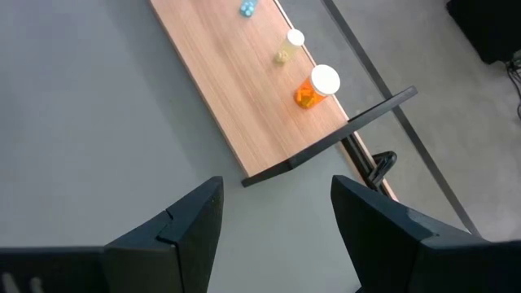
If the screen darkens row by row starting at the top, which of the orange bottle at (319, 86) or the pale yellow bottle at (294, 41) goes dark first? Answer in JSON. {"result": "the pale yellow bottle"}
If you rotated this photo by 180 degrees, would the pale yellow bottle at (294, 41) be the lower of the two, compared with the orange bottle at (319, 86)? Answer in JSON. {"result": "yes"}
